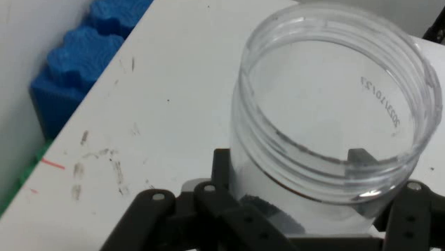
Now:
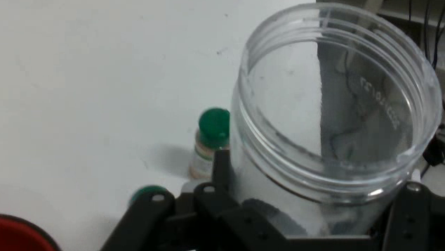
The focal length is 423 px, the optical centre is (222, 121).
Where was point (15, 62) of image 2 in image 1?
[218, 128]
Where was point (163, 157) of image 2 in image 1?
hidden
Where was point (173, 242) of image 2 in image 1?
on the gripper
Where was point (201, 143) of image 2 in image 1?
hidden
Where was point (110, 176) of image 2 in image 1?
hidden
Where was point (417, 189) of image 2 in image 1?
on the gripper
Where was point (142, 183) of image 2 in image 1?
out of view
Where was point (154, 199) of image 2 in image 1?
on the gripper
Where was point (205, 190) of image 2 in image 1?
on the gripper
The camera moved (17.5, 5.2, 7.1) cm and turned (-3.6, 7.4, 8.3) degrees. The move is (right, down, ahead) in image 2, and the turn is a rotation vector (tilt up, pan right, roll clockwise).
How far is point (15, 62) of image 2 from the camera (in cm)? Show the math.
In image 1: (218, 128)
Lens distortion: small
With the camera's turn undone = (218, 128) rotated by (3.6, -7.4, -8.3) degrees = (162, 106)
Disparity in x = 162 − 15 = 147 px
Pixels from centre = 162 − 222 = -60 px
Depth = (focal length × move right − pixels from centre × move ahead) / disparity = (423 × 17.5 − (-60) × 7.1) / 147 = (7402.5 − (-426)) / 147 = 7828.5 / 147 = 53.3 cm
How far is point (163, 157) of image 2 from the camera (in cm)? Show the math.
In image 1: hidden, so can't triangulate
Depth ≈ 49.1 cm
